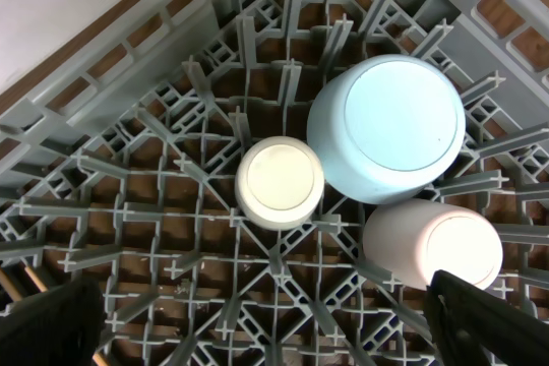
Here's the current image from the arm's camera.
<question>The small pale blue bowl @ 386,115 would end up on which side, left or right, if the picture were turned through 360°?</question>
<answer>Right</answer>
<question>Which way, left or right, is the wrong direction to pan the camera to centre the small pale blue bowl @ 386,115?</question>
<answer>Left</answer>
